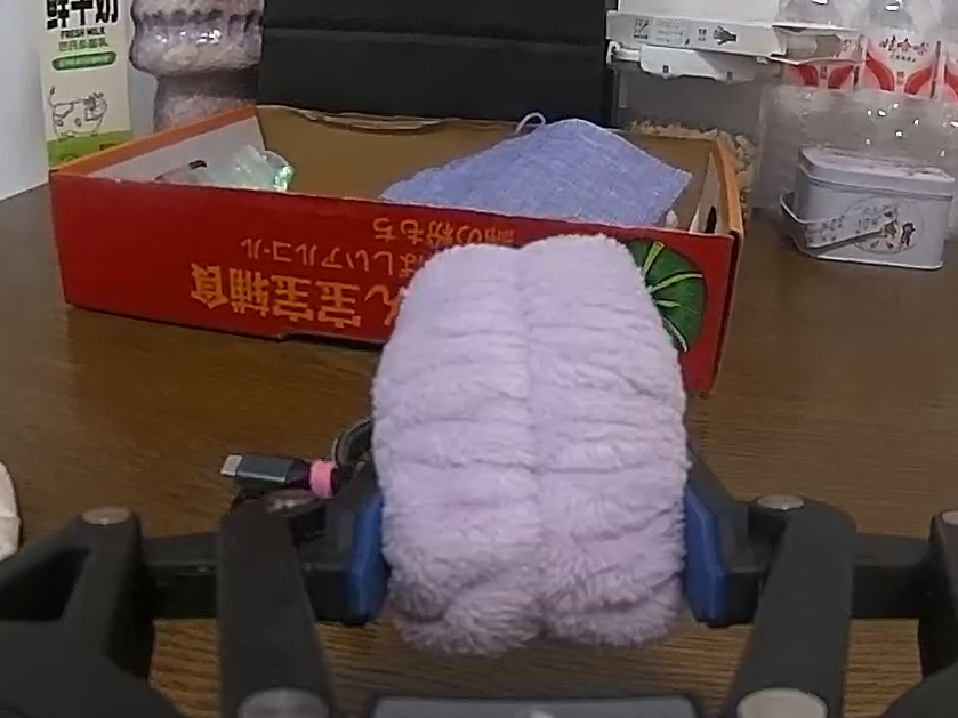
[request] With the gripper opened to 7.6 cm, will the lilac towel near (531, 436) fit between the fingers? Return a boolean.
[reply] true
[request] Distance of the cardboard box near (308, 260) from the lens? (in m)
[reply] ~0.354 m
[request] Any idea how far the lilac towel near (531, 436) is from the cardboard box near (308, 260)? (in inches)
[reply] ~10.2 in
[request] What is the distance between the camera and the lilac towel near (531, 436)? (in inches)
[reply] ~4.5 in
